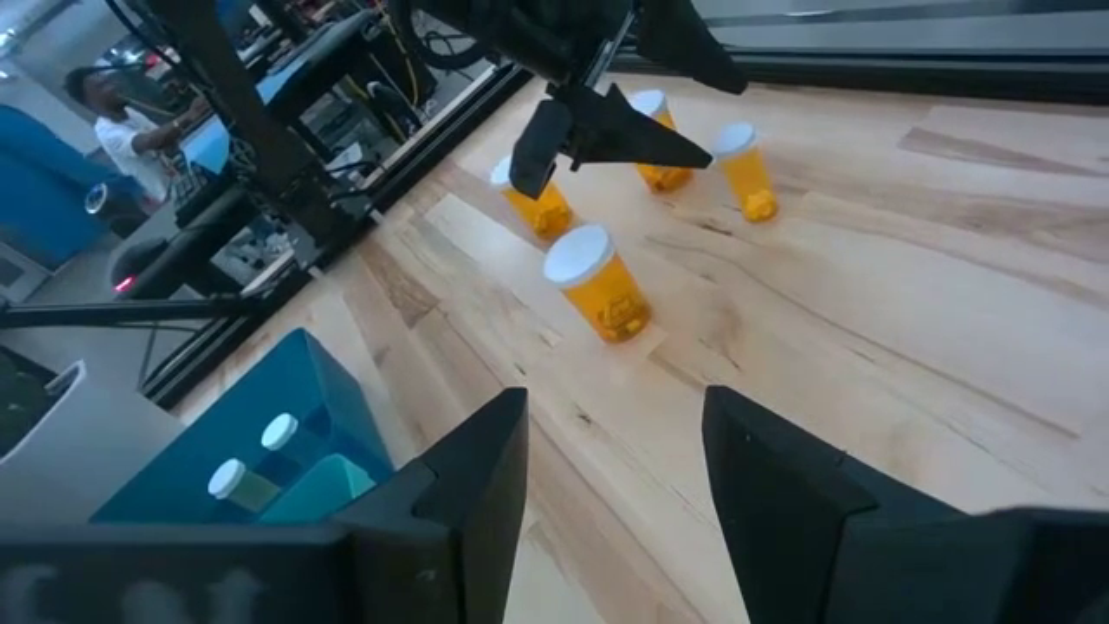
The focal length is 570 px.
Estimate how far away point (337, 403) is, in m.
0.394
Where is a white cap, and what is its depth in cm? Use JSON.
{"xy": [583, 250], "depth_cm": 33.6}
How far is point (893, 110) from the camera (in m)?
0.369
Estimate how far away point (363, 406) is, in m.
0.470
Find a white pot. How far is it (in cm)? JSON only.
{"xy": [106, 430], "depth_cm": 48.9}
